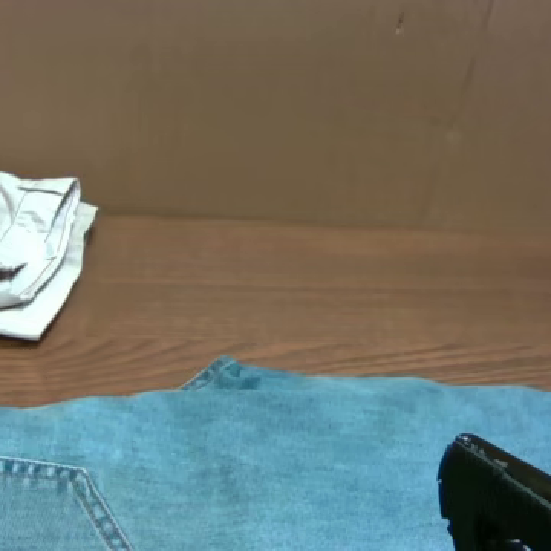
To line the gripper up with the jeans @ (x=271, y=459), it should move 2 inches to the right and 6 inches down.
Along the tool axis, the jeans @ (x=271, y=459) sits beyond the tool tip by 6 inches.
